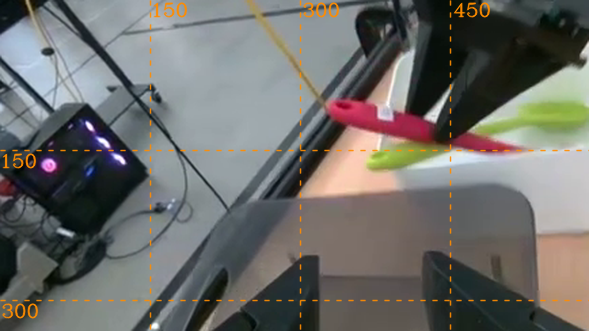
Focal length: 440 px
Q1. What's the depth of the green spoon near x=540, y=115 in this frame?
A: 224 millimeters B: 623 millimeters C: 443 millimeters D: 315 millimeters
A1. D

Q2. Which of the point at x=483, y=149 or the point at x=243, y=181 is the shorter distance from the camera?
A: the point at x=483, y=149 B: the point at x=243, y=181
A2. A

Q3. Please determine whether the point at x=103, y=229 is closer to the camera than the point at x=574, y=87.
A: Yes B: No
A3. B

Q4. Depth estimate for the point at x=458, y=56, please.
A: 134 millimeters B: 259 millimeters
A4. B

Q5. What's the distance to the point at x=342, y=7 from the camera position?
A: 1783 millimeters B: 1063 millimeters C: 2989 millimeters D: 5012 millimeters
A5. C

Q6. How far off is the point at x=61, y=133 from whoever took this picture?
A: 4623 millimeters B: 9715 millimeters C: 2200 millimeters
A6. C

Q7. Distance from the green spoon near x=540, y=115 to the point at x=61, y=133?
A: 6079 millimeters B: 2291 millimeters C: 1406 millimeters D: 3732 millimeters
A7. B

